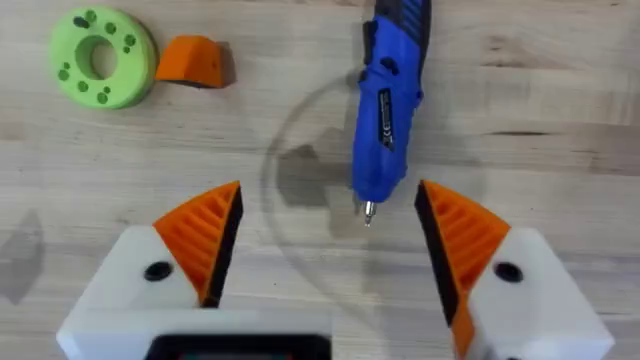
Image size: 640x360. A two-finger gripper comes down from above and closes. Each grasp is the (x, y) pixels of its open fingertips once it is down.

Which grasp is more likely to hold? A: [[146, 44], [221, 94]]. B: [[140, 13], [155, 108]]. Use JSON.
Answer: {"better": "A", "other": "misses"}

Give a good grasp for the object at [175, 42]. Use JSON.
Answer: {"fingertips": [[180, 12], [186, 108]]}

